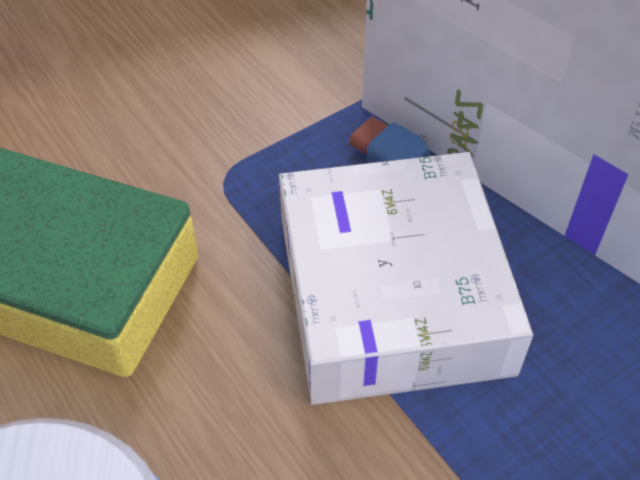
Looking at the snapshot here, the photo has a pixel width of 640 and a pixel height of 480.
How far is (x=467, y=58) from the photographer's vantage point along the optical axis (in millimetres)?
306

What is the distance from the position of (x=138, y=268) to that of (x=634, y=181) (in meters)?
0.164

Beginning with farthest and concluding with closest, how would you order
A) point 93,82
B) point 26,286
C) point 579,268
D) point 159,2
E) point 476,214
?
point 159,2 > point 93,82 > point 579,268 > point 476,214 > point 26,286

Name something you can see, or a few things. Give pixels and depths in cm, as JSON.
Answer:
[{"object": "box", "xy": [399, 278], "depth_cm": 28.2}]

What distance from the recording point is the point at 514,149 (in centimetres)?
31.7

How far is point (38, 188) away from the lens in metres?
0.302

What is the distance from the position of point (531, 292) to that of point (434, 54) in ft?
0.303

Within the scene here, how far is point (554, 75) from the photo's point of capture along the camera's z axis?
28.2 centimetres

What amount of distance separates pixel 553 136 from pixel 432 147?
6.2 cm

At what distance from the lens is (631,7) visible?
24.7cm

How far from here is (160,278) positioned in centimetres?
29.1

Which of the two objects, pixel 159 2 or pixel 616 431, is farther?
pixel 159 2

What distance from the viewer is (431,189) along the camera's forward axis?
30.5cm

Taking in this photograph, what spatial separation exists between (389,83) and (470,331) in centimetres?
11.9

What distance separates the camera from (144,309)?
285 millimetres

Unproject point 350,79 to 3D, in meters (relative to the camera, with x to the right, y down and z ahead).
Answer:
(0.013, -0.070, 0.380)

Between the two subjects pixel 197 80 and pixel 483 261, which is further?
pixel 197 80

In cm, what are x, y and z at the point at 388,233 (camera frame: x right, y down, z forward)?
(2.3, -0.2, 29.3)
